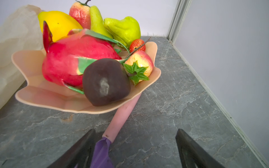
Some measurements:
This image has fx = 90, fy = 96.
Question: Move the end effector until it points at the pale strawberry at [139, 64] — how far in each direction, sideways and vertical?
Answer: 0.8 cm to the right, 4.3 cm up

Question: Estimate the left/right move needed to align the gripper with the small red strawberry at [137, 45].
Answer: 0.7 cm to the right

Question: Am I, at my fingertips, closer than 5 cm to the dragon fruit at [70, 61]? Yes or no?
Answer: No

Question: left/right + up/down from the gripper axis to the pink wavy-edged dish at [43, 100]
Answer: 11.7 cm to the left, 1.3 cm up

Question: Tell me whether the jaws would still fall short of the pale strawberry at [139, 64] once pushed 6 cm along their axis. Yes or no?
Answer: Yes

